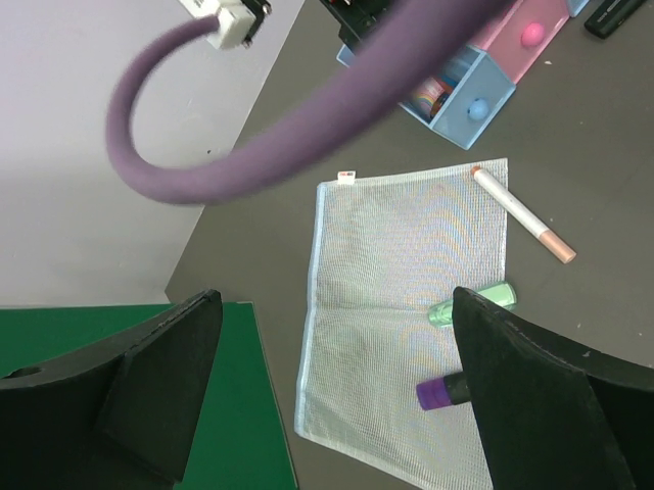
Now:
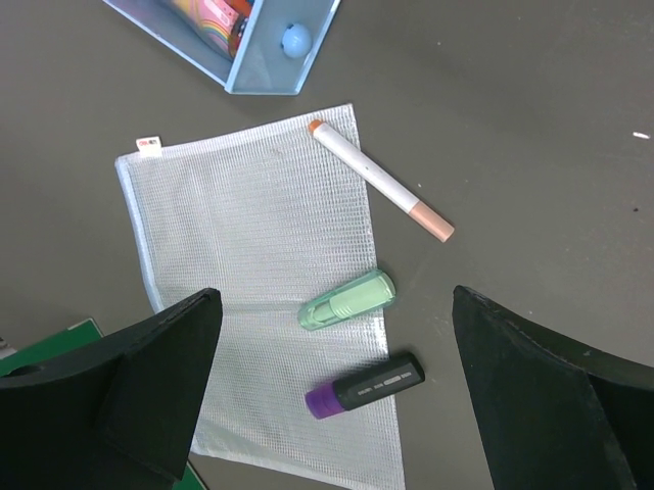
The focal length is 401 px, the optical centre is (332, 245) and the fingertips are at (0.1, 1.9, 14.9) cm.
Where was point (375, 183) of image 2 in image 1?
[515, 213]
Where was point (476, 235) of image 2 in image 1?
[595, 259]
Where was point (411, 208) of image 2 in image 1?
[540, 234]
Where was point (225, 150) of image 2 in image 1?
[402, 183]
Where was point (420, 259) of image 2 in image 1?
[543, 276]
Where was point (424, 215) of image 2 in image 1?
[551, 240]
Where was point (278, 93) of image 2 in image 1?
[457, 143]
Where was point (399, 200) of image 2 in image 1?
[532, 228]
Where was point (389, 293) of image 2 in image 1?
[510, 302]
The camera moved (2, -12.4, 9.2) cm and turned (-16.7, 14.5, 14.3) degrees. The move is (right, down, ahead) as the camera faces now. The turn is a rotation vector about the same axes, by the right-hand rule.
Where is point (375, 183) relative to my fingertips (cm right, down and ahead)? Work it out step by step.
Same point in image 1: (515, 213)
Lens distortion: small
Corrected for the turn = (515, 213) rotated by (16.7, -14.5, -14.3) degrees = (385, 64)
Disparity in y = 64 − 183 = -119 px
Pixels from centre = 64 − 245 = -181 px
Depth = (focal length × move down − pixels from centre × move ahead) ÷ disparity = (401 × (-12.4) − (-181) × 9.2) ÷ (-119) = (-4972.4 − (-1665.2)) ÷ (-119) = -3307.2 ÷ (-119) = 27.8 cm
Right of the camera = (x − centre x) × depth ÷ focal length = (375 − 332) × 27.8 ÷ 401 = 3.0 cm
Down from the camera = (y − centre y) × depth ÷ focal length = (183 − 245) × 27.8 ÷ 401 = -4.3 cm
From the fingertips = (right, down, depth) − fingertips = (3.0, -4.3, 27.8) − (0.1, 1.9, 14.9) = (2.9, -6.2, 12.9) cm
Between the fingers? no
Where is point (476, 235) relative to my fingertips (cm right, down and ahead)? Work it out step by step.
Same point in image 1: (595, 259)
Lens distortion: small
Corrected for the turn = (595, 259) rotated by (16.7, -14.5, -14.3) degrees = (460, 96)
Disparity in y = 96 − 235 = -139 px
Pixels from centre = 96 − 245 = -149 px
Depth = (focal length × move down − pixels from centre × move ahead) ÷ disparity = (401 × (-12.4) − (-149) × 9.2) ÷ (-139) = (-4972.4 − (-1370.8)) ÷ (-139) = -3601.6 ÷ (-139) = 25.9 cm
Right of the camera = (x − centre x) × depth ÷ focal length = (476 − 332) × 25.9 ÷ 401 = 9.3 cm
Down from the camera = (y − centre y) × depth ÷ focal length = (235 − 245) × 25.9 ÷ 401 = -0.6 cm
From the fingertips = (right, down, depth) − fingertips = (9.3, -0.6, 25.9) − (0.1, 1.9, 14.9) = (9.2, -2.5, 11.0) cm
Between the fingers? no
